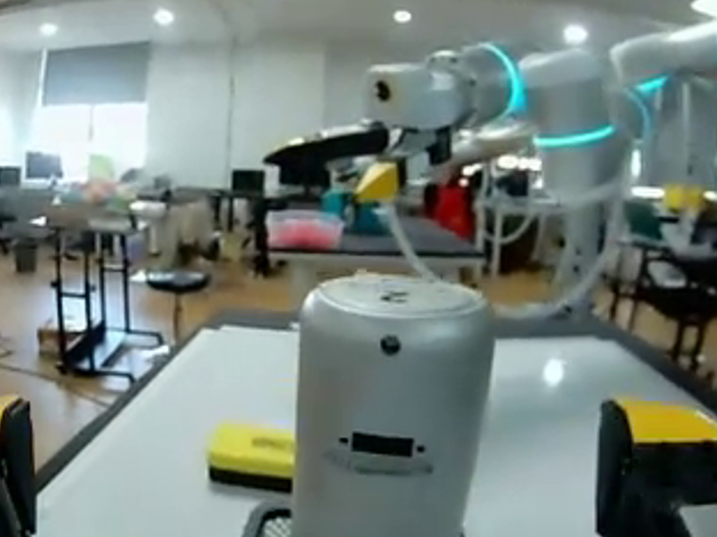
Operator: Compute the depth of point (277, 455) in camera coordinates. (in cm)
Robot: 33 centimetres.
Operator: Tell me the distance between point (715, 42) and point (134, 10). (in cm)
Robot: 453 centimetres.
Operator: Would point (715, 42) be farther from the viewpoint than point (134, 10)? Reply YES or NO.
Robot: NO.
